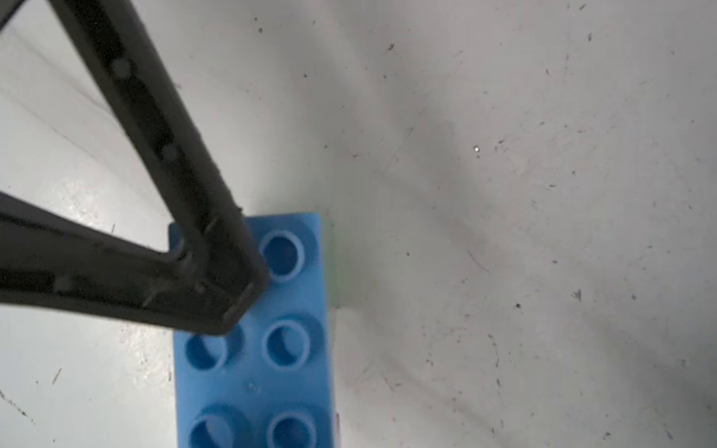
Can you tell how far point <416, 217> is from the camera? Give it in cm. 21
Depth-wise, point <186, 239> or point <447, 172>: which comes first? point <186, 239>
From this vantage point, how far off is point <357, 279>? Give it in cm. 21
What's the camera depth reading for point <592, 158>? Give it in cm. 21
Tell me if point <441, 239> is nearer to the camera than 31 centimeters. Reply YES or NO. YES.
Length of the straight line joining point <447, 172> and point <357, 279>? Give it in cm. 5
